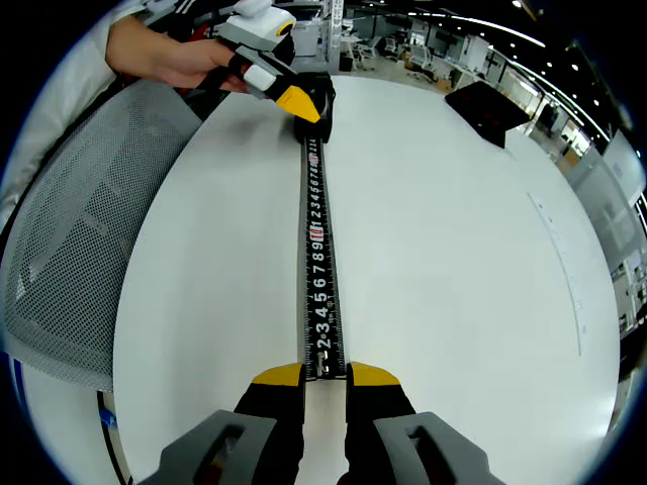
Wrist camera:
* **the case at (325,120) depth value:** 214 millimeters.
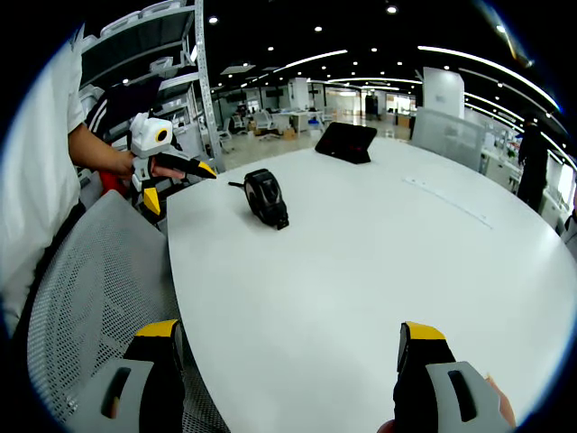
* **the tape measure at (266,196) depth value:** 302 millimeters.
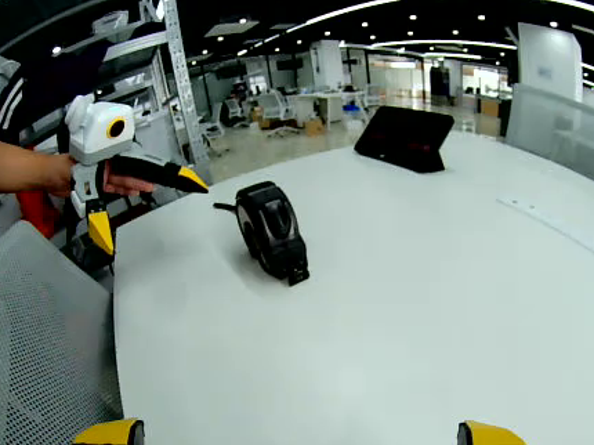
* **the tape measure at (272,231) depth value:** 276 millimeters.
